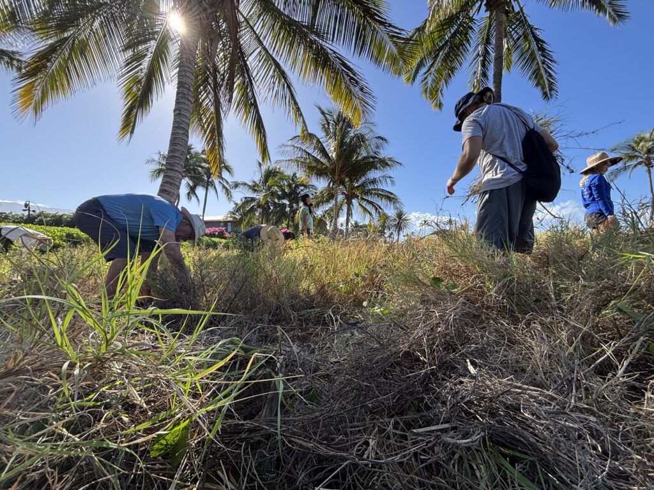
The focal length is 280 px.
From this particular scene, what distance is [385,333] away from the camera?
1.31 m

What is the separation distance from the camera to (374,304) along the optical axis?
2047 mm

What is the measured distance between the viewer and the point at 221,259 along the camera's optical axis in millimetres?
2746

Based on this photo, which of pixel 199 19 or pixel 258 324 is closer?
pixel 258 324

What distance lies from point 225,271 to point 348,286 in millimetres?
1044

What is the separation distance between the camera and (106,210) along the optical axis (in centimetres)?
229

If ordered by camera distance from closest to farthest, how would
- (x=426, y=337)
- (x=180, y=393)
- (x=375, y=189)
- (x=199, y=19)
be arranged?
(x=180, y=393) → (x=426, y=337) → (x=199, y=19) → (x=375, y=189)

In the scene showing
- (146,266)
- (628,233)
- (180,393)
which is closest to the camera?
(180,393)

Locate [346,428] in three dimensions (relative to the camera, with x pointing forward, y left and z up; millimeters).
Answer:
(858, -60, -562)

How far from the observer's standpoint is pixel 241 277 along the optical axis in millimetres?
2201

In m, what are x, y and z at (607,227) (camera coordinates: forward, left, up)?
(1.62, -1.62, 0.10)

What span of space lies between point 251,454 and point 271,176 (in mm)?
26542

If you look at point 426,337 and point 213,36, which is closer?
point 426,337

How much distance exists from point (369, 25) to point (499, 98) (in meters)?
3.58

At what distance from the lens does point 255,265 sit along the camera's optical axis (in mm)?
2531

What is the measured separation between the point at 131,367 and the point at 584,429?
123 centimetres

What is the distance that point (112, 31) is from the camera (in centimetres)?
454

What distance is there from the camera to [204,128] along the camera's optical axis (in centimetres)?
650

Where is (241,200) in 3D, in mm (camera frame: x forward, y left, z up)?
(28297, 8596, 4539)

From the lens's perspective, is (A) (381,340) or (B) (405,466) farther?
(A) (381,340)

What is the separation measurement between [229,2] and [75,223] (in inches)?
175

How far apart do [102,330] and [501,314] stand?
5.01ft

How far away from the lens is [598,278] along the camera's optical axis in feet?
4.05
